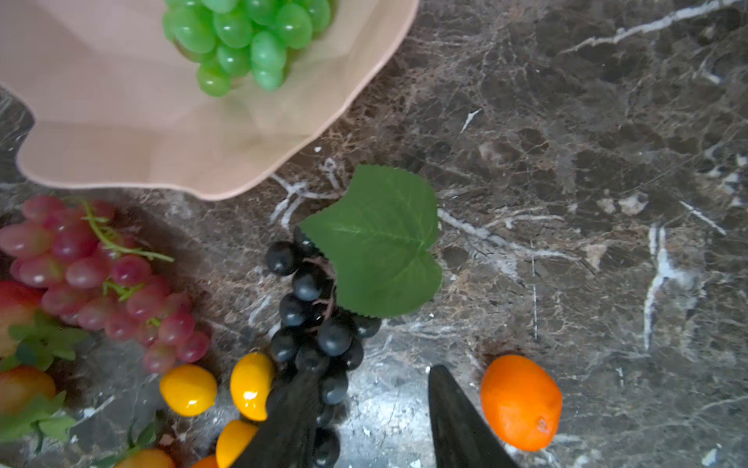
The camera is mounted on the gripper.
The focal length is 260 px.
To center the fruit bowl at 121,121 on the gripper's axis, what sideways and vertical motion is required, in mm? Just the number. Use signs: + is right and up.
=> (-144, 73)
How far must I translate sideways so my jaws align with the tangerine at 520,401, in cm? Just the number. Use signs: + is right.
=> 7.9
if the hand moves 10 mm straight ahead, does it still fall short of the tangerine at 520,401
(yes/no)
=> Yes
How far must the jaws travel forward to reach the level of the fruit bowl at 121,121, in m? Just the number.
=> 0.102
